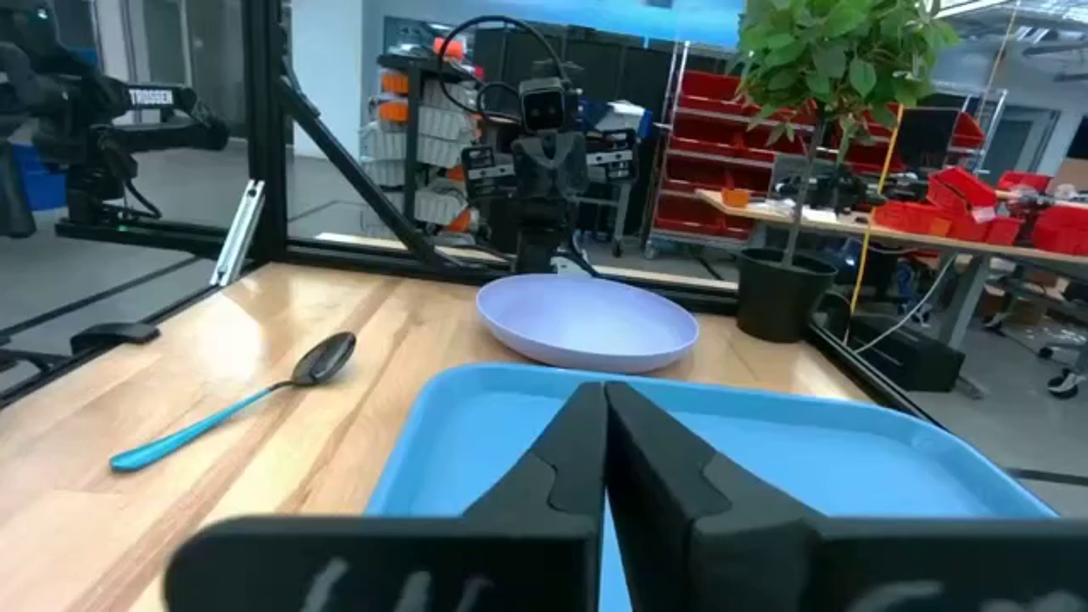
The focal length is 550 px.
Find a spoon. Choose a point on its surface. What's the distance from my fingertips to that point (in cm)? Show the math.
Where the fingertips would meet: pixel (599, 402), depth ≈ 10.9 cm
Spoon: pixel (327, 357), depth ≈ 44.7 cm
Ahead = object depth − fingertip depth = 44.7 − 10.9 = 33.8 cm
Right of the fingertips ≈ -18.8 cm
Down from the fingertips ≈ 2.1 cm
Distance = √(ahead² + right² + down²) = √(33.8² + (-18.8)² + 2.1²) = 38.7 cm
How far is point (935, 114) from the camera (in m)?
2.923
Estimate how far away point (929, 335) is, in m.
2.746
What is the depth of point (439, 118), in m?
2.460
